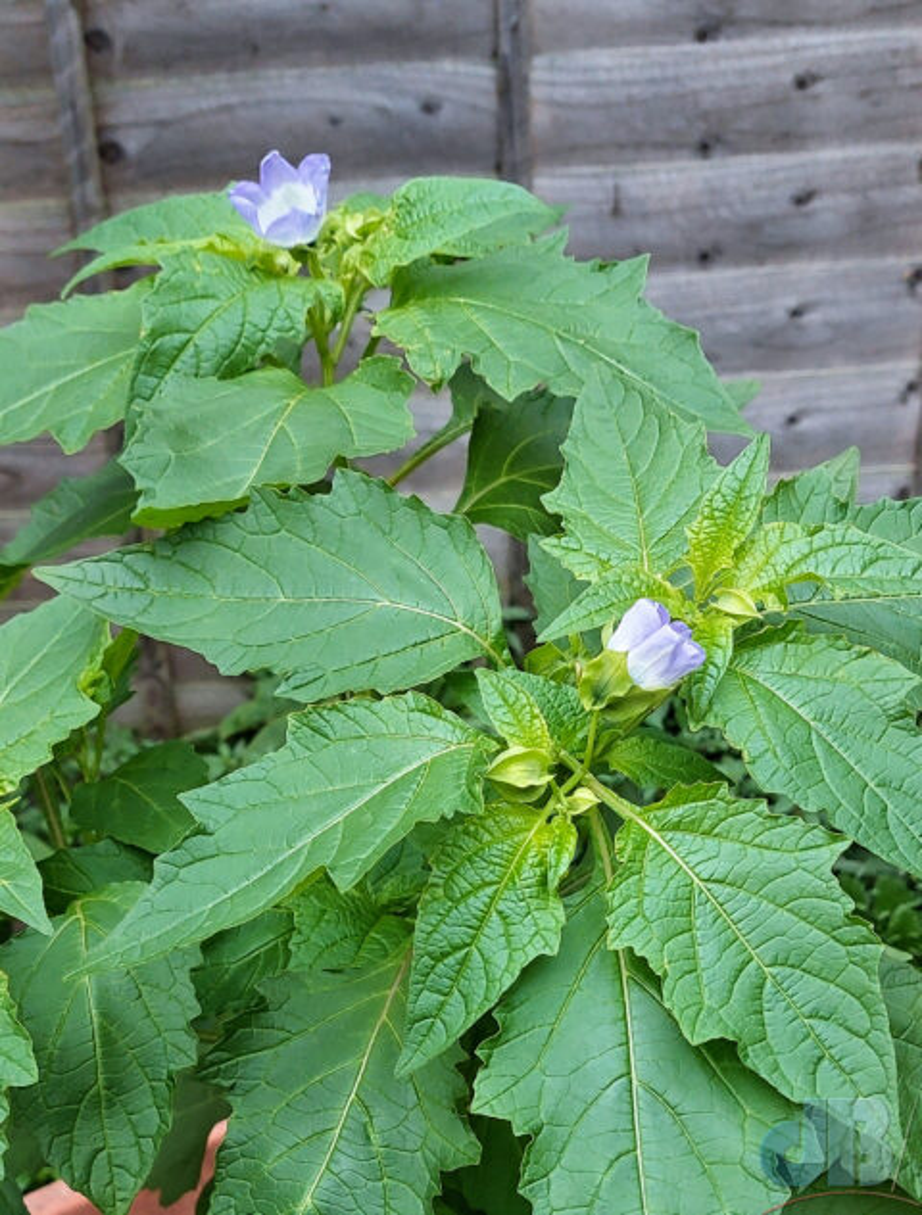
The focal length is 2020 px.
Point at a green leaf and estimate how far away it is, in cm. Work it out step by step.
Location: (312, 590)
Edges: (39, 574), (496, 594)
Size in pixels = sqrt((496 - 39)**2 + (594 - 574)**2) = 457 px
Real size ~ 17.1 cm
Distance from the camera = focal length * real size / size in pixels = 2020 * 17.1 / 457 = 75.6 cm
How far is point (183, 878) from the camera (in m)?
0.668
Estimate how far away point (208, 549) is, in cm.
75.3
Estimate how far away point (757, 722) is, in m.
0.705
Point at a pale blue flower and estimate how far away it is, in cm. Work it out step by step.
Location: (285, 198)
Edges: (250, 225), (329, 166)
Size in pixels = sqrt((329 - 250)**2 + (225 - 166)**2) = 99 px
Real size ~ 4.0 cm
Distance from the camera = focal length * real size / size in pixels = 2020 * 4.0 / 99 = 81.6 cm
